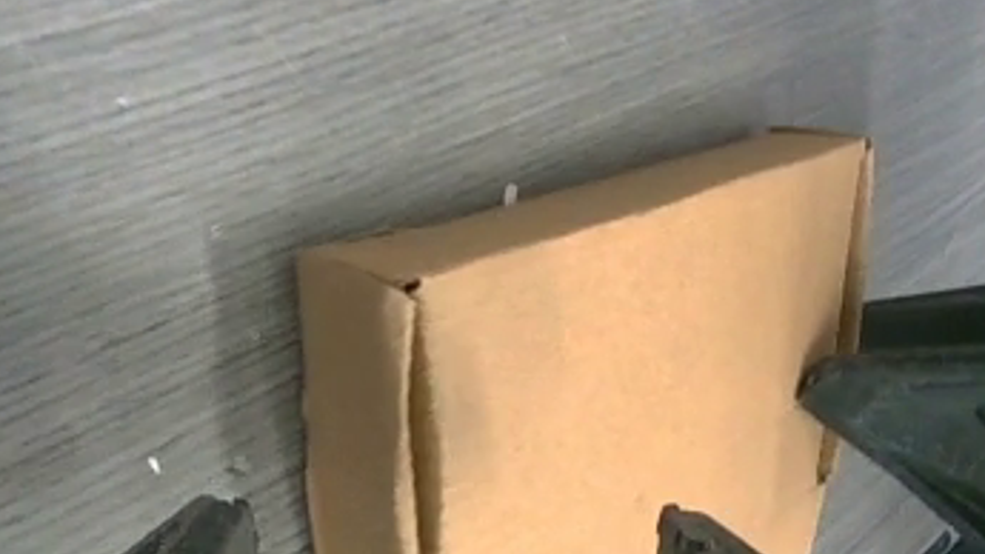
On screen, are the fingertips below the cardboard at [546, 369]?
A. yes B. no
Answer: A
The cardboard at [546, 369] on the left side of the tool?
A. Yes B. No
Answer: B
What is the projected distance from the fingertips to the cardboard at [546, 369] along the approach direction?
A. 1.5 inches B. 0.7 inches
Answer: A
